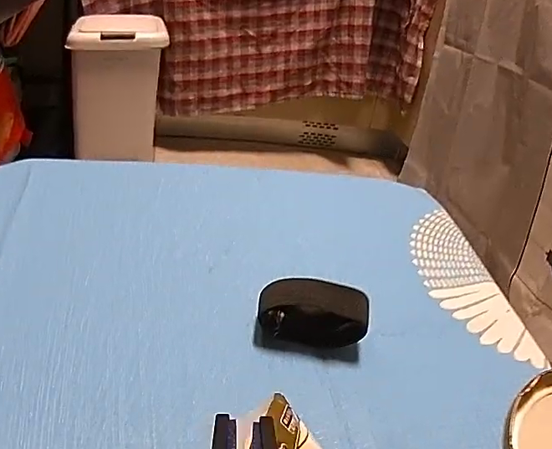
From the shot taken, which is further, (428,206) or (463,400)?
(428,206)

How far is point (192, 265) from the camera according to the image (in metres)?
0.37

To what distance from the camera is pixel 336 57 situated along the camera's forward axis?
118.1 cm

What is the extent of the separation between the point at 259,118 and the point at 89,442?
1162 mm

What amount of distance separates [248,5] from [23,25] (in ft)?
1.68

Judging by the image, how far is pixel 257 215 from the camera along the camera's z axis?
441 mm

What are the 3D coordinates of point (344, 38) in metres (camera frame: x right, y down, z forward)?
(0.163, -0.444, 1.160)

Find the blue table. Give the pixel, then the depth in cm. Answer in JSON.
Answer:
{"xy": [79, 343], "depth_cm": 28.3}

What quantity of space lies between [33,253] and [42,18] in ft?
2.87

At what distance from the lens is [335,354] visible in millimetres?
315

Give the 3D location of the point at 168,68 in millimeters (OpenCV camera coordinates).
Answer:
(-238, -361, 1122)

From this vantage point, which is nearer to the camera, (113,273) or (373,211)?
(113,273)

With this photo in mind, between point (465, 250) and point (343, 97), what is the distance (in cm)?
91.0

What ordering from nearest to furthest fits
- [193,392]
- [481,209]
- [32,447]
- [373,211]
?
[32,447] < [193,392] < [373,211] < [481,209]

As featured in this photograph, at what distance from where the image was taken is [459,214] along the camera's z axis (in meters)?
0.98

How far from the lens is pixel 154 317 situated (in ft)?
1.03

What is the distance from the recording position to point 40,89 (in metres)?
1.06

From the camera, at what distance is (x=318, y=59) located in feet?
3.88
